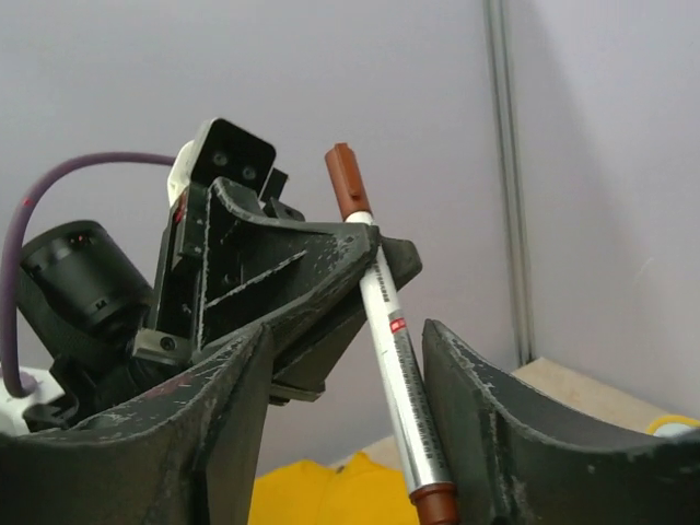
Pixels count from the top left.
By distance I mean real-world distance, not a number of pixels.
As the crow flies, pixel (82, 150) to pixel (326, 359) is 58.6 centimetres.
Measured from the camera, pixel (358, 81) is 76.8 centimetres away.
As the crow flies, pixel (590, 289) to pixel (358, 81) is 54.8 centimetres.
